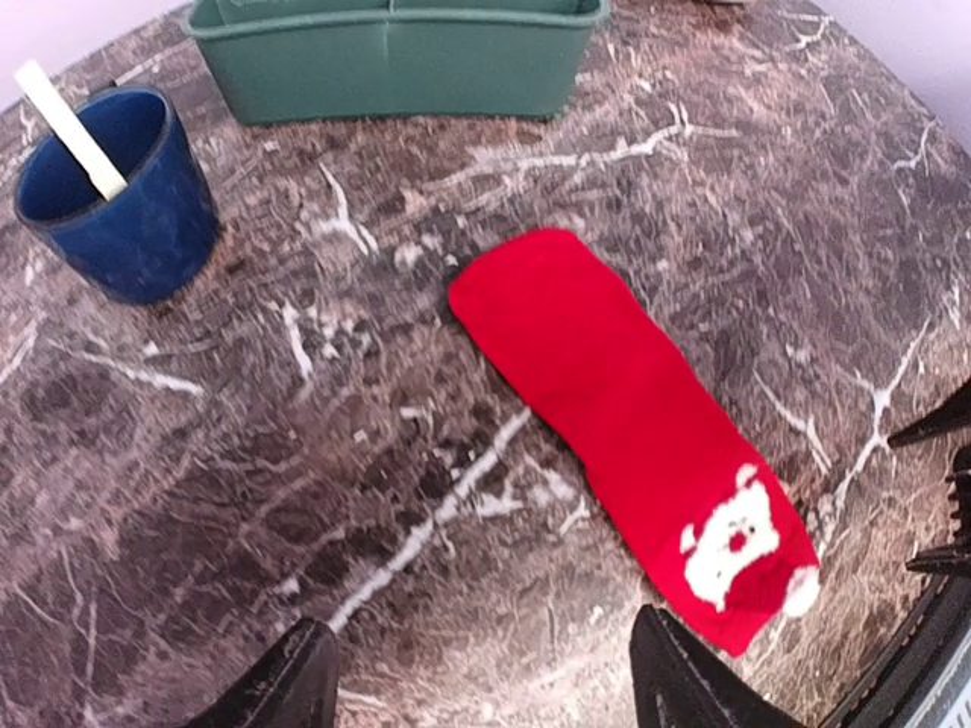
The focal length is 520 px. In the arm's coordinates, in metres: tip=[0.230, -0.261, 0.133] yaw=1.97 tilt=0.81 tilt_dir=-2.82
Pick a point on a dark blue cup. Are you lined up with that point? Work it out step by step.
Dark blue cup: at (143, 243)
Going straight down, the gripper lands at: (457, 601)
Gap right in the image ≈ -0.145 m
Gap up in the image ≈ 0.143 m
Image right, in the arm's axes = (cos(yaw), sin(yaw)) = (cos(1.97), sin(1.97)) = (-0.389, 0.921)
Image up, in the arm's axes = (-sin(yaw), cos(yaw)) = (-0.921, -0.389)
Move = gap right × image right + gap up × image up = -0.145 × (-0.389, 0.921) + 0.143 × (-0.921, -0.389) = (-0.075, -0.189) m
Target = tip + move = (0.230, -0.261) + (-0.075, -0.189) = (0.155, -0.450) m
Length of the move = √((-0.075)² + (-0.189)²) = 0.203 m
Lined up (within 0.02 m)? 0.203 ≥ 0.02, so no
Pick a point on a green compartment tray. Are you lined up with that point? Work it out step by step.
Green compartment tray: at (405, 56)
Going straight down, the gripper lands at: (457, 601)
Gap right in the image ≈ -0.031 m
Gap up in the image ≈ 0.258 m
Image right, in the arm's axes = (cos(yaw), sin(yaw)) = (cos(1.97), sin(1.97)) = (-0.389, 0.921)
Image up, in the arm's axes = (-sin(yaw), cos(yaw)) = (-0.921, -0.389)
Move = gap right × image right + gap up × image up = -0.031 × (-0.389, 0.921) + 0.258 × (-0.921, -0.389) = (-0.226, -0.129) m
Target = tip + move = (0.230, -0.261) + (-0.226, -0.129) = (0.004, -0.390) m
Length of the move = √((-0.226)² + (-0.129)²) = 0.260 m
Lined up (within 0.02 m)? 0.260 ≥ 0.02, so no
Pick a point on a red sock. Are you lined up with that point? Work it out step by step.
Red sock: at (695, 504)
Going straight down, the gripper lands at: (457, 601)
Gap right in the image ≈ 0.106 m
Gap up in the image ≈ 0.037 m
Image right, in the arm's axes = (cos(yaw), sin(yaw)) = (cos(1.97), sin(1.97)) = (-0.389, 0.921)
Image up, in the arm's axes = (-sin(yaw), cos(yaw)) = (-0.921, -0.389)
Move = gap right × image right + gap up × image up = 0.106 × (-0.389, 0.921) + 0.037 × (-0.921, -0.389) = (-0.075, 0.083) m
Target = tip + move = (0.230, -0.261) + (-0.075, 0.083) = (0.155, -0.178) m
Length of the move = √((-0.075)² + 0.083²) = 0.112 m
Lined up (within 0.02 m)? 0.112 ≥ 0.02, so no
